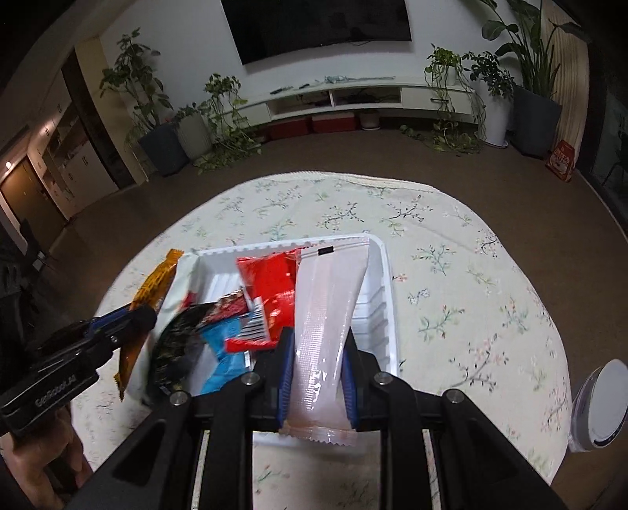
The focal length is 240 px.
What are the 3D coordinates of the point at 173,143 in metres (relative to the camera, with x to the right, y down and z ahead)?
(-1.393, -1.265, 1.823)

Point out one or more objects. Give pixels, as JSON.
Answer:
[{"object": "pale pink packet", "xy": [330, 298]}]

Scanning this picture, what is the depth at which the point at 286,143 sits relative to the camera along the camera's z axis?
187.4cm

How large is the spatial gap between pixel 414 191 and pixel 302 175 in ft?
0.646

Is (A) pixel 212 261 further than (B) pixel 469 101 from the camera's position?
No

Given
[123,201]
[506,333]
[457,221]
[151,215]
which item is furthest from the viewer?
[123,201]

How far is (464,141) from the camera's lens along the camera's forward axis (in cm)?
126.4

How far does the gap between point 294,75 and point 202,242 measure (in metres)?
1.945

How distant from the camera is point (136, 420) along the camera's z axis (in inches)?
7.21

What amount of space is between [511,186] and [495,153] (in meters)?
0.465

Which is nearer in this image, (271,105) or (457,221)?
(457,221)

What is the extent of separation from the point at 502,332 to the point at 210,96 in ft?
8.067

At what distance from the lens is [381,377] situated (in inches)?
3.04

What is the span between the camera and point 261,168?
64.91 inches

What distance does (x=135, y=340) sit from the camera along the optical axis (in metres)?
0.139

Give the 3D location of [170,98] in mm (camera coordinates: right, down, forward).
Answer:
(-1407, -1686, 1564)

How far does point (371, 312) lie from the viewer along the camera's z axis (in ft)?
0.703

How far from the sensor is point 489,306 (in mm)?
192
